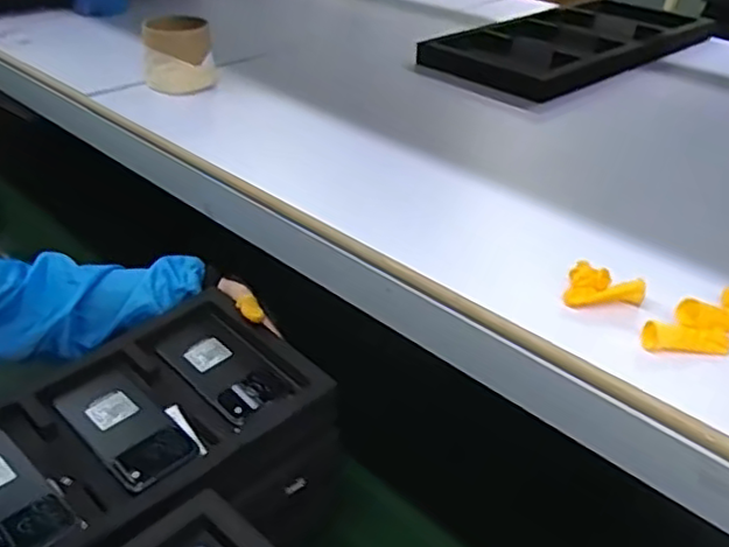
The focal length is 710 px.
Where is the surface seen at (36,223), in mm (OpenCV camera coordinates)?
(-630, -96, 1372)

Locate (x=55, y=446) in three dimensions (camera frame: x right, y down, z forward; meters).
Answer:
(-0.301, 0.168, 0.688)

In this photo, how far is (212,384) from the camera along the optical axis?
29.74 inches

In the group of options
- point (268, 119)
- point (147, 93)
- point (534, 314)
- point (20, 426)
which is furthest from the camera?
point (534, 314)

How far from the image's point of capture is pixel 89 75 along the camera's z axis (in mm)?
1243

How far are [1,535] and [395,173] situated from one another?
0.79 meters

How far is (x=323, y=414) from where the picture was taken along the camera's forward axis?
745 millimetres

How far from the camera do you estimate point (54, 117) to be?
1.14 metres

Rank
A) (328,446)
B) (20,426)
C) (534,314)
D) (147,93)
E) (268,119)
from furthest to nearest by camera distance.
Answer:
(534,314) → (268,119) → (147,93) → (328,446) → (20,426)

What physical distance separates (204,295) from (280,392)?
0.17 meters

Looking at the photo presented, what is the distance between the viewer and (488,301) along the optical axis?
1301 mm

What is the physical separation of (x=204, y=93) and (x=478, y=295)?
0.61 metres

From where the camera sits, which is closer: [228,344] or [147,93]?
[228,344]

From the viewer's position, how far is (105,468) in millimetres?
668

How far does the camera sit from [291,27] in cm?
140.7

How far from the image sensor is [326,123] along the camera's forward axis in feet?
3.61

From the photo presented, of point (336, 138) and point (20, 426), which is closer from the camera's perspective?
point (20, 426)

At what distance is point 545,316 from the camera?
50.85 inches

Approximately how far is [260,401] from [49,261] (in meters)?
0.33

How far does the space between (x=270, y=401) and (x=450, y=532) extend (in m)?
0.29

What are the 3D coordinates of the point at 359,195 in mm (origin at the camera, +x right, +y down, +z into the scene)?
(-8, -129, 1179)

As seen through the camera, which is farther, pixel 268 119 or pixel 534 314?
pixel 534 314

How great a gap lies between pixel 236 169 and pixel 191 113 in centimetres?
12.1
